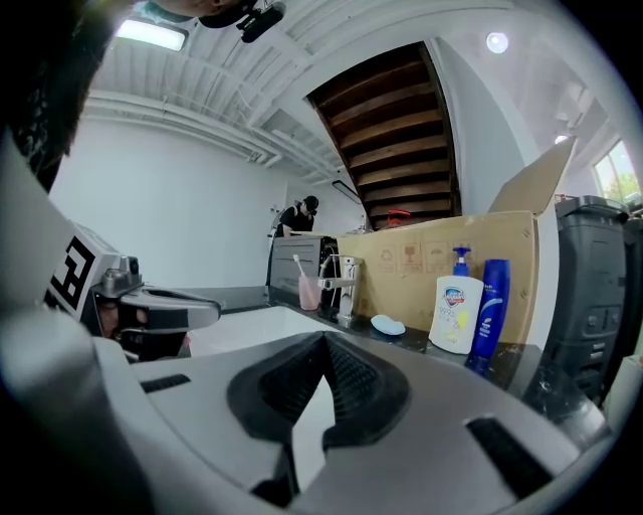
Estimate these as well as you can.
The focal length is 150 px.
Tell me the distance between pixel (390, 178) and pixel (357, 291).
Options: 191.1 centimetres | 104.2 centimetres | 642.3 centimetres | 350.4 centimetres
191.1 centimetres
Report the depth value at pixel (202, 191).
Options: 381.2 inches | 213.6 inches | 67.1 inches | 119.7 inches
67.1 inches
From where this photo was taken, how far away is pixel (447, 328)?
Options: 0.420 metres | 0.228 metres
0.228 metres
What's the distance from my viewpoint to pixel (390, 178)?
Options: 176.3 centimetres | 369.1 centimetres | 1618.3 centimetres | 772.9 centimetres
176.3 centimetres
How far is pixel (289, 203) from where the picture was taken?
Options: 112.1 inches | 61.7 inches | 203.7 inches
112.1 inches
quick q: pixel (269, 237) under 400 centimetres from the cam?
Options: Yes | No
Yes
